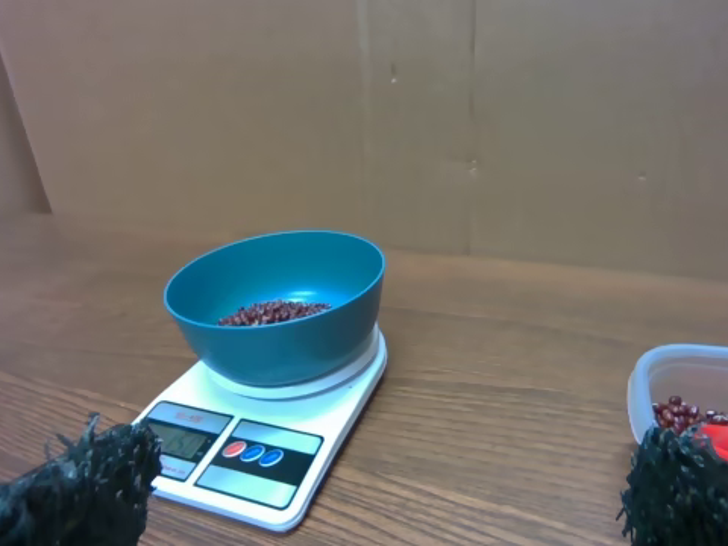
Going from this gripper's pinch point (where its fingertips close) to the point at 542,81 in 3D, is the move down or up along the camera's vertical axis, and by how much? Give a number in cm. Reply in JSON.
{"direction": "up", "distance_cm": 24.6}

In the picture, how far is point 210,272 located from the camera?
1.415 ft

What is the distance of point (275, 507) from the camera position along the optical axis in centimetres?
29.4

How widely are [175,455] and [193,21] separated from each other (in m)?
0.585

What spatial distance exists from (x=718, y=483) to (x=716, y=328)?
18.29 inches

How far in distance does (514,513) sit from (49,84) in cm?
93.2

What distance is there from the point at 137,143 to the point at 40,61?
209mm

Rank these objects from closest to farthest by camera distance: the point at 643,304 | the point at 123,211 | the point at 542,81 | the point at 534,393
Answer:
the point at 534,393 → the point at 643,304 → the point at 542,81 → the point at 123,211

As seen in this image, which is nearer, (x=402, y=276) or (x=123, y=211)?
(x=402, y=276)

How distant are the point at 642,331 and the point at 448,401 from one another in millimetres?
211

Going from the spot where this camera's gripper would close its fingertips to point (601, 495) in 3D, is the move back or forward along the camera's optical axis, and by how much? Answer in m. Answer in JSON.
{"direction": "forward", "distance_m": 0.197}

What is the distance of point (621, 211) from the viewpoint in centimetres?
54.5

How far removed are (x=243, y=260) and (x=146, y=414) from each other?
14.8cm

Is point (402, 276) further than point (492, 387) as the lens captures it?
Yes

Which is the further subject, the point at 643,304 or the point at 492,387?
the point at 643,304

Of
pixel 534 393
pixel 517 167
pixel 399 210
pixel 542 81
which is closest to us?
pixel 534 393

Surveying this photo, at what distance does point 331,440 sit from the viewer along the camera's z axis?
33.2 cm

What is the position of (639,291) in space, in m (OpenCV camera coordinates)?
(0.302, 0.021, 0.518)

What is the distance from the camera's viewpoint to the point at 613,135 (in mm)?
518

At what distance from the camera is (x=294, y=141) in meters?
0.688

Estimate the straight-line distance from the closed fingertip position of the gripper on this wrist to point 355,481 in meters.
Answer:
0.252

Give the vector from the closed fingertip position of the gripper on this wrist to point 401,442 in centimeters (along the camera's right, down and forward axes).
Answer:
(2.0, 8.6, 25.6)

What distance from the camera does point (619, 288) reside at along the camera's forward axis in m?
0.525

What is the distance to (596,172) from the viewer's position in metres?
0.540

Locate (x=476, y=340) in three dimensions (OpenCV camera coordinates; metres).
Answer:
(0.107, 0.064, 0.459)

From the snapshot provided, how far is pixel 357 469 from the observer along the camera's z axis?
0.333m

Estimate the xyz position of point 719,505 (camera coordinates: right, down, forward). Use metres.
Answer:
(0.054, 0.035, 0.070)
